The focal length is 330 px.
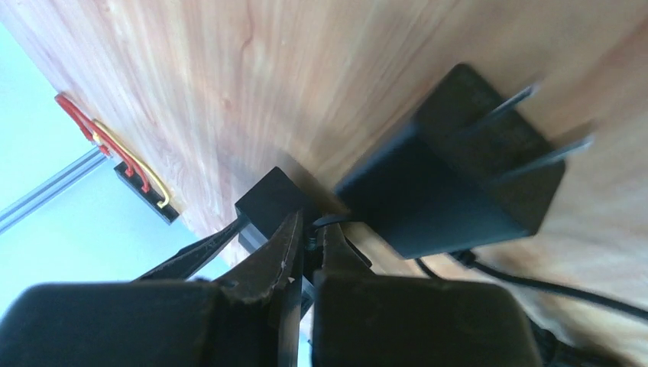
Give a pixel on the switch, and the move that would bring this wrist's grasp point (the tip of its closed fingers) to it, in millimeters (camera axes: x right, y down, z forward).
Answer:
(268, 202), offset (-18, -8, 3)

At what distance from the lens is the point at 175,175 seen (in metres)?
0.415

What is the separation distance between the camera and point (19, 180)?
69.6 centimetres

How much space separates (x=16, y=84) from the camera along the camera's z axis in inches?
21.65

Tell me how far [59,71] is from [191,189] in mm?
246

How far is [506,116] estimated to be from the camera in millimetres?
74

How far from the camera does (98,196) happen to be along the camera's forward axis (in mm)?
813

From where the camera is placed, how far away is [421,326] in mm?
30

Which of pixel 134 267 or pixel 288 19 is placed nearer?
pixel 288 19

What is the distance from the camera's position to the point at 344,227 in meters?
0.186

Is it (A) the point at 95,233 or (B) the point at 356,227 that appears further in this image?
(A) the point at 95,233

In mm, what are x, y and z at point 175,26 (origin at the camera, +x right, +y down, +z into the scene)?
(-67, -72, 151)

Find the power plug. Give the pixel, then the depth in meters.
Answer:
[451,176], 0.073 meters

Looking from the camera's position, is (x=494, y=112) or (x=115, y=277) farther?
(x=115, y=277)

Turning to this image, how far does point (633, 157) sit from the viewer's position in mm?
66

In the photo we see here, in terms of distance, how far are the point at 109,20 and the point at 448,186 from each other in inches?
8.78

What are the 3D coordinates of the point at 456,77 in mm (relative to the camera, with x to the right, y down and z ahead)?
(31, -24, 74)

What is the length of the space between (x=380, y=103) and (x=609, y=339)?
109 millimetres

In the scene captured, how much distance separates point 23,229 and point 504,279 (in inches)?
38.78
